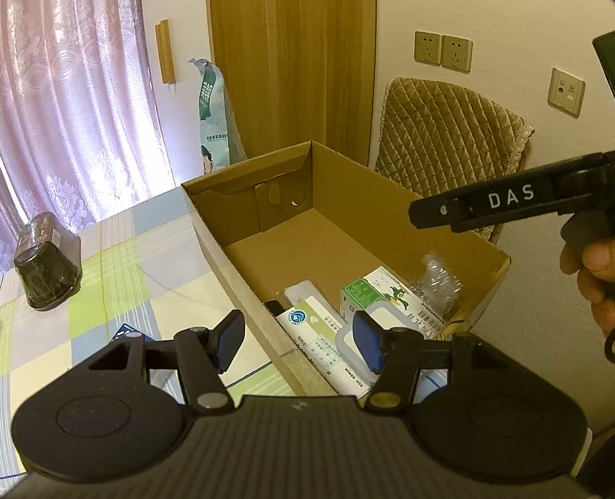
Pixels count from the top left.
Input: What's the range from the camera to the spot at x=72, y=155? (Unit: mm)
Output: 978
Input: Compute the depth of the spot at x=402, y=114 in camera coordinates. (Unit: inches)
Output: 28.0
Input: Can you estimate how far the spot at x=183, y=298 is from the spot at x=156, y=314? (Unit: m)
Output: 0.044
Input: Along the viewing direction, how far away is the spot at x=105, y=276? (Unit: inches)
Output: 15.8
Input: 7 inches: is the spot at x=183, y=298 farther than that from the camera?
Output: yep
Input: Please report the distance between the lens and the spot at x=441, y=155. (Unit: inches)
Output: 26.4
